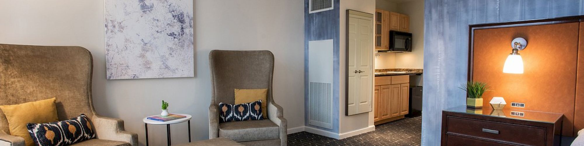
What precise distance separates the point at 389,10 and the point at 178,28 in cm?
434

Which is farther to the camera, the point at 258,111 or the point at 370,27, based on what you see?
the point at 370,27

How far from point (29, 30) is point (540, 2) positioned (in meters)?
3.79

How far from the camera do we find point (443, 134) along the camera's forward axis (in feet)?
8.25

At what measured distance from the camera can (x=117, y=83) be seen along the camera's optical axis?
3139mm

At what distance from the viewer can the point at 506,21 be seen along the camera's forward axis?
102 inches

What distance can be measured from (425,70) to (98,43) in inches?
113

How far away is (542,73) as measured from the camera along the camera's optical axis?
2.46m

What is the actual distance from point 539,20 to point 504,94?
23.1 inches

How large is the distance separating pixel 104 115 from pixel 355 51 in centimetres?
288

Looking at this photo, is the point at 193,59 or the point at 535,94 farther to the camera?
the point at 193,59

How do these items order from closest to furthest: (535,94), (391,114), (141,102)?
(535,94) → (141,102) → (391,114)

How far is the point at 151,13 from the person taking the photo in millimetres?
3281

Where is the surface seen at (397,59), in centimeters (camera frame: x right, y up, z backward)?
(209, 26, -686)

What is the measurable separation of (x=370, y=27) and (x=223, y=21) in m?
1.96

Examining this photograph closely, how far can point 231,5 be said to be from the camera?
12.9ft

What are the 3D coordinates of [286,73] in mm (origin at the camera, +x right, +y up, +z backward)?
(-74, -2, -4477)

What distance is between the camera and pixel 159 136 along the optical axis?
347 cm

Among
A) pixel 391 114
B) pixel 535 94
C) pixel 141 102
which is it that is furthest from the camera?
pixel 391 114

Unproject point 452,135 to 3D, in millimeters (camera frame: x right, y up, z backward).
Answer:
(1143, -444, -2469)

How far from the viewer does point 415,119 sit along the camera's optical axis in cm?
572

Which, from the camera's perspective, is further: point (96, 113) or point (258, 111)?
point (258, 111)

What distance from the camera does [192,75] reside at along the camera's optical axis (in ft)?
11.9
